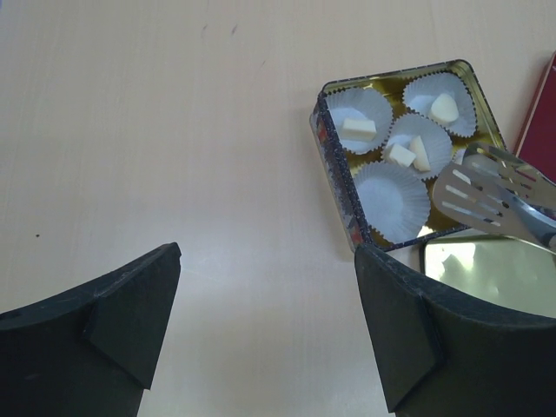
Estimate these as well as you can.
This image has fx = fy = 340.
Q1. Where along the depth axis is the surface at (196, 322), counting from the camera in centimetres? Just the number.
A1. 31.2

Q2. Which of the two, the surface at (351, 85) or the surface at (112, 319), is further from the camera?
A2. surface at (351, 85)

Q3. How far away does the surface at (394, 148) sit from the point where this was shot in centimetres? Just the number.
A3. 34.3

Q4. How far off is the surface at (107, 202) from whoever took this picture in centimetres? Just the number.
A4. 32.7

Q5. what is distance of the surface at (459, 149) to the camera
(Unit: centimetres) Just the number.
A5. 35.6

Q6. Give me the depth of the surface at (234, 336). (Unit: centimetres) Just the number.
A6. 31.3

